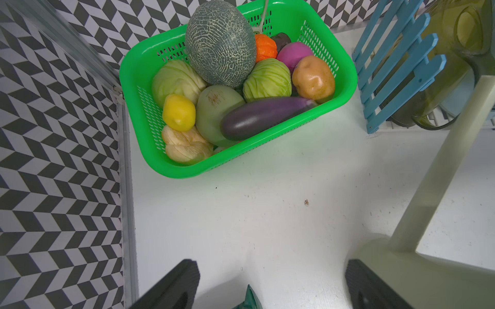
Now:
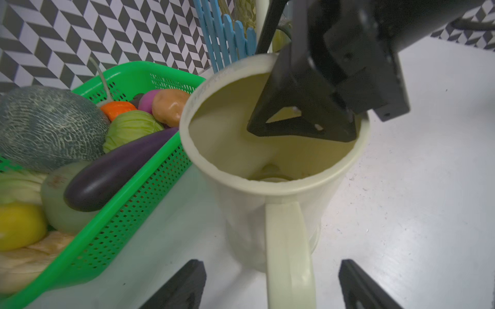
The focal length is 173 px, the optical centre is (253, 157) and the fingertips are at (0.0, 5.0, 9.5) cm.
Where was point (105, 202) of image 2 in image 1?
[242, 139]
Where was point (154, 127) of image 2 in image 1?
[287, 88]
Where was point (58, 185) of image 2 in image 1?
[214, 104]
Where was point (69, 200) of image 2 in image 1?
[222, 127]
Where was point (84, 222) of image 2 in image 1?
[222, 144]
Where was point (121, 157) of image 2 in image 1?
[261, 110]
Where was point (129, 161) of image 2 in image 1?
[265, 116]
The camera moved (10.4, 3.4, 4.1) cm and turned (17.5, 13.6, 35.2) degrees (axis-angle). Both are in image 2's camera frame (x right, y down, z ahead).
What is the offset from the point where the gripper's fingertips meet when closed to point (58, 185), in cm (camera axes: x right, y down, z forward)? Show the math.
In image 1: (214, 104)
Lens distortion: small
With the camera's turn undone = (214, 104) rotated by (-17.5, -13.6, -35.2) degrees = (161, 200)
Shift in x = 161 - 58 = 103 px
Pixels from centre = 161 - 253 = -92 px
Depth = (focal length * move right - pixels from centre * move ahead) / shift = (173 * 10.4 - (-92) * 4.1) / 103 = (1799.2 - (-377.2)) / 103 = 2176.4 / 103 = 21.1 cm
Right of the camera: about -24.0 cm
Down from the camera: about 3.2 cm
From the fingertips = (right, down, depth) - fingertips = (-24.0, 3.2, 21.1) - (0.0, 5.0, 9.5) = (-24.0, -1.8, 11.6) cm
If I closed now, would that point be between the fingertips? no
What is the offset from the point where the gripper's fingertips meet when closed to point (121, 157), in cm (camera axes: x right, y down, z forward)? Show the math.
In image 1: (261, 110)
Lens distortion: small
With the camera's turn undone = (261, 110) rotated by (-17.5, -13.6, -35.2) degrees = (209, 177)
Shift in x = 209 - 121 = 88 px
Pixels from centre = 209 - 253 = -44 px
Depth = (focal length * move right - pixels from centre * move ahead) / shift = (173 * 10.4 - (-44) * 4.1) / 88 = (1799.2 - (-180.4)) / 88 = 1979.6 / 88 = 22.5 cm
Right of the camera: about -17.3 cm
Down from the camera: about -0.1 cm
From the fingertips = (right, down, depth) - fingertips = (-17.3, -0.1, 22.5) - (0.0, 5.0, 9.5) = (-17.3, -5.1, 13.0) cm
If I closed now, would that point be between the fingertips? no
